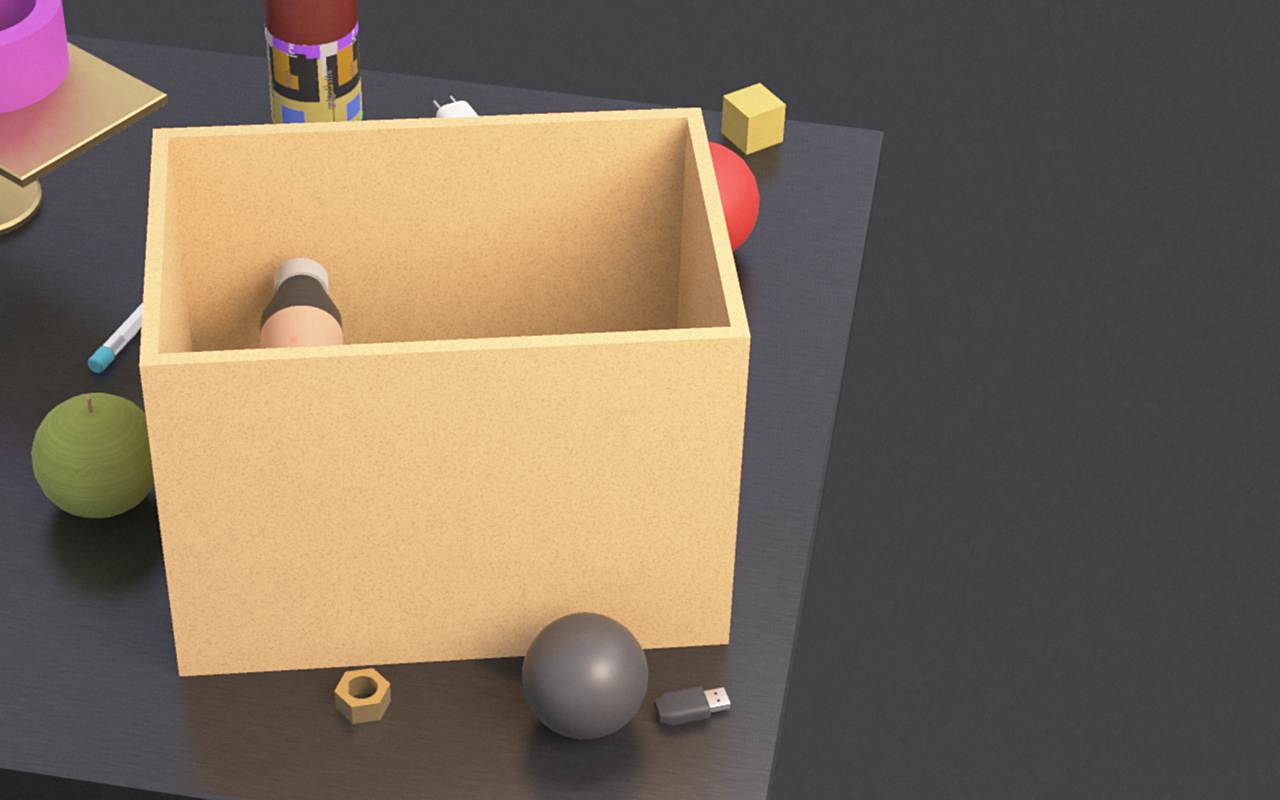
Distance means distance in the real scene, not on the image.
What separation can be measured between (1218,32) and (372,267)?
86.03 inches

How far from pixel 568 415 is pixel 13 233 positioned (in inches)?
21.59

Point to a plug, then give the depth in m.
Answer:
[690, 705], 1.393 m

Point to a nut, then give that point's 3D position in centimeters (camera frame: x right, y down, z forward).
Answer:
[359, 686], at (-15.1, 15.4, 140.3)

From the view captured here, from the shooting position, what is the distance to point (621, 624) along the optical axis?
4.510 feet

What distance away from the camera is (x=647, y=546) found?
138.6 centimetres

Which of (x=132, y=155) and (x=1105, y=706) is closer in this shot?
(x=132, y=155)

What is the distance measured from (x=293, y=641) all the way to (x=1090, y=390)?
1625 millimetres

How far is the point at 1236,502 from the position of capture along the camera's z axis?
107.94 inches

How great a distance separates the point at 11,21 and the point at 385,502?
1.669ft

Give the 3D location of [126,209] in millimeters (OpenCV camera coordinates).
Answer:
(-340, -126, 1727)

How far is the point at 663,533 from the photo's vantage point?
1381 millimetres

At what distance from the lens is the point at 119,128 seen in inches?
63.19

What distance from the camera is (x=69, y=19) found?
3.378m

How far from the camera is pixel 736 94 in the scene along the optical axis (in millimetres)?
1794

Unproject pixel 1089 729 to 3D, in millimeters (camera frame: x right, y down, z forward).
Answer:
(430, 315, 2494)

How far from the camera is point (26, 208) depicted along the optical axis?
1.711 m

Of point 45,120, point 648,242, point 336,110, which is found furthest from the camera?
point 336,110

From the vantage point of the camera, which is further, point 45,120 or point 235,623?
point 45,120
